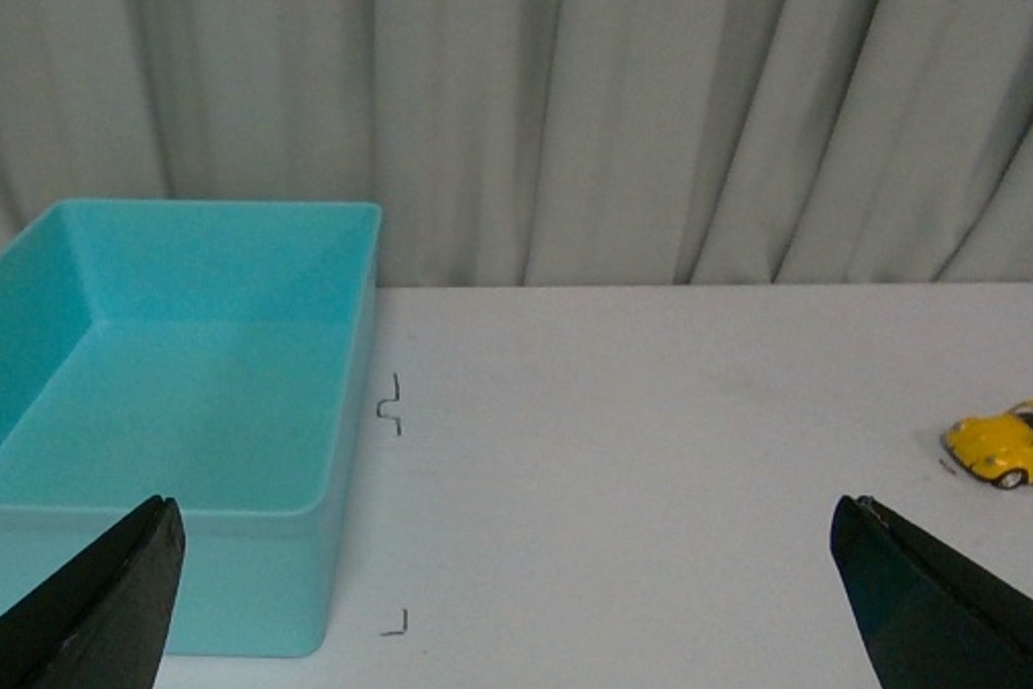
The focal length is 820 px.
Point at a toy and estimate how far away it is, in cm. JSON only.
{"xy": [1019, 447], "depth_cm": 46.6}
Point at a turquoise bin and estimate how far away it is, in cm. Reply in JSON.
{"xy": [241, 412], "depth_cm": 52.9}
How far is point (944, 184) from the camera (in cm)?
62.0
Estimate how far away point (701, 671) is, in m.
0.377
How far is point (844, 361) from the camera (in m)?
0.613
